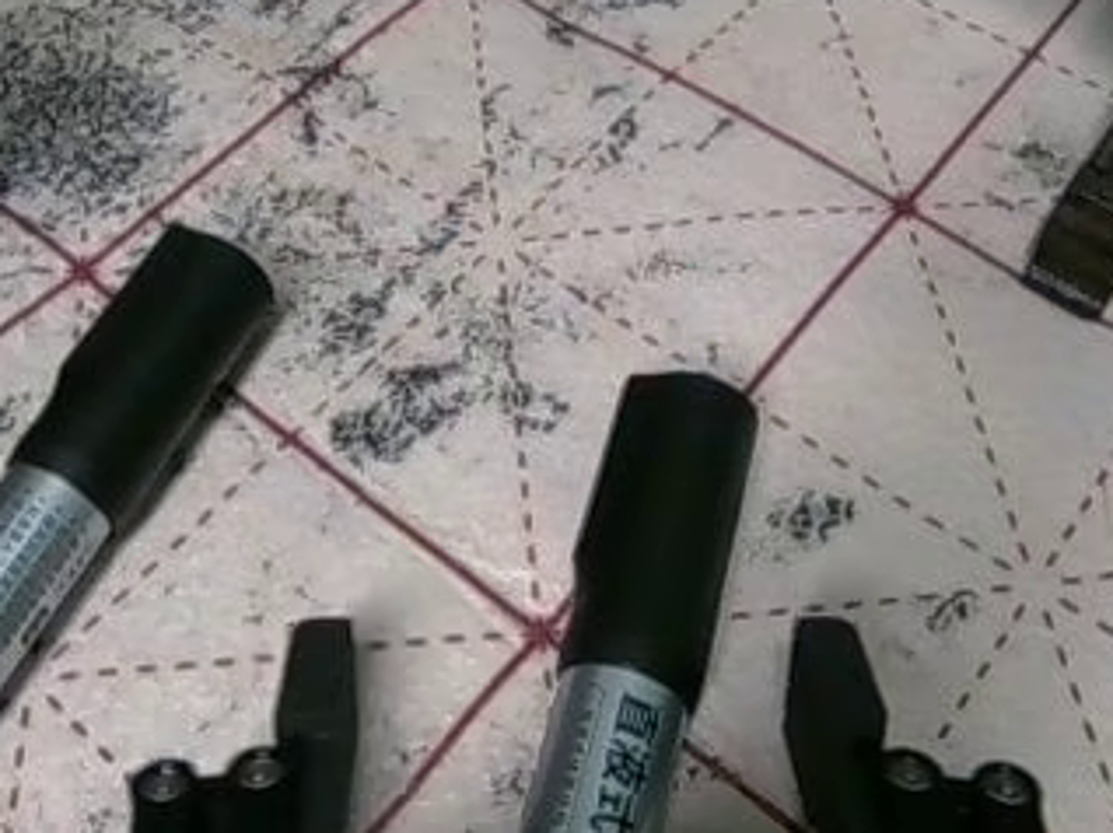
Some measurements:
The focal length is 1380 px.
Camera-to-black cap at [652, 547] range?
17.9 cm.
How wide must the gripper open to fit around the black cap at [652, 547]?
2.0 cm.
